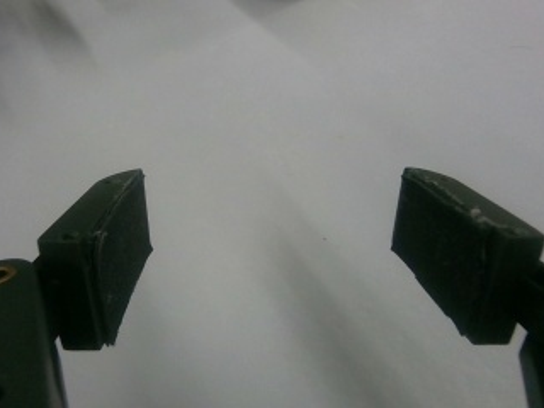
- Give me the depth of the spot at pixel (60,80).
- approx. 24.9 centimeters
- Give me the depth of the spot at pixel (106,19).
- approx. 28.3 centimeters
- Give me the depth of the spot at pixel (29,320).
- approx. 5.5 centimeters
